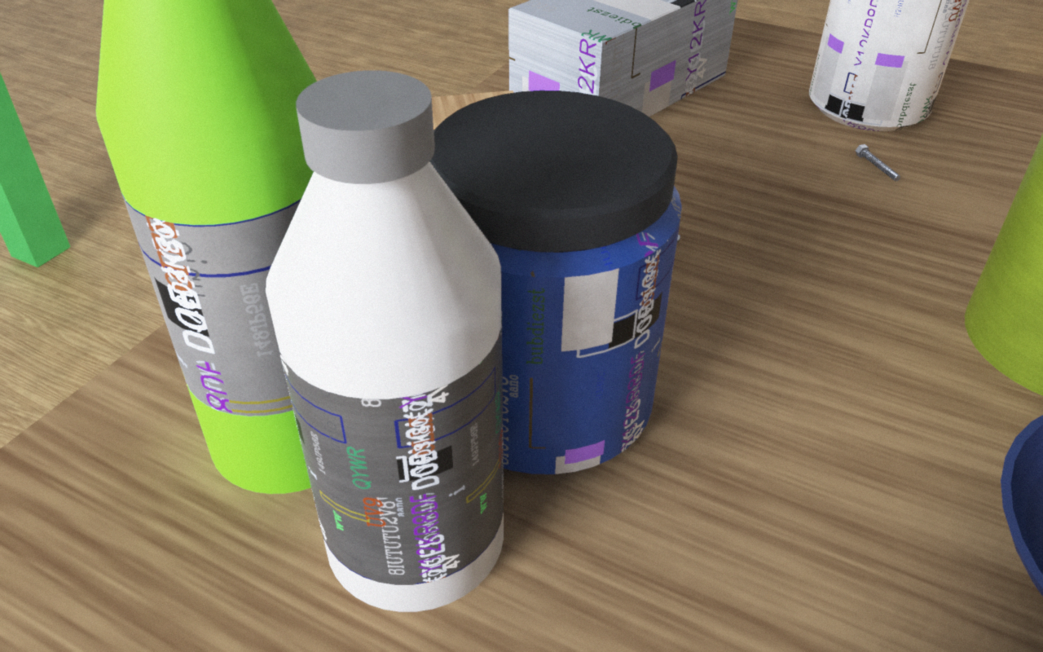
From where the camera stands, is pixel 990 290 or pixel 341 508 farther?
pixel 990 290

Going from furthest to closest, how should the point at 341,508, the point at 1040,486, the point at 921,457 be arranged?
1. the point at 921,457
2. the point at 1040,486
3. the point at 341,508

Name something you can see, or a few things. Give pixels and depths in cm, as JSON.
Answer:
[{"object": "jar", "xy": [570, 263], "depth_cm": 25.5}, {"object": "bottle", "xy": [392, 349], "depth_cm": 20.4}]

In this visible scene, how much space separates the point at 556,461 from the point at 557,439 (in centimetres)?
1.1

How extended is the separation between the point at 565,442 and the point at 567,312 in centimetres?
5.9

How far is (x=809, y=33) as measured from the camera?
63.3cm

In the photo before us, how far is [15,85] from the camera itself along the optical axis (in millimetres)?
2188

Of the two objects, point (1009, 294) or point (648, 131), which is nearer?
point (648, 131)

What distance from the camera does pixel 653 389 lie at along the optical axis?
0.322m

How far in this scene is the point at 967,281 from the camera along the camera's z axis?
409 millimetres

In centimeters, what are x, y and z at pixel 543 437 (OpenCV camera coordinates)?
(0.7, 3.8, 29.9)

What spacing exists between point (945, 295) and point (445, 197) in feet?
0.943

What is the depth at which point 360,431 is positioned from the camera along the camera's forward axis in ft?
0.729

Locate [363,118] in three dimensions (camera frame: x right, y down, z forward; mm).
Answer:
(-34, -45, 188)

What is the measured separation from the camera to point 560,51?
0.487 metres

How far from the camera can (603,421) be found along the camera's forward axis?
0.300 m

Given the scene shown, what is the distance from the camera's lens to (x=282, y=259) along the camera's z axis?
214 millimetres

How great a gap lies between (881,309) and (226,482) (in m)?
0.287
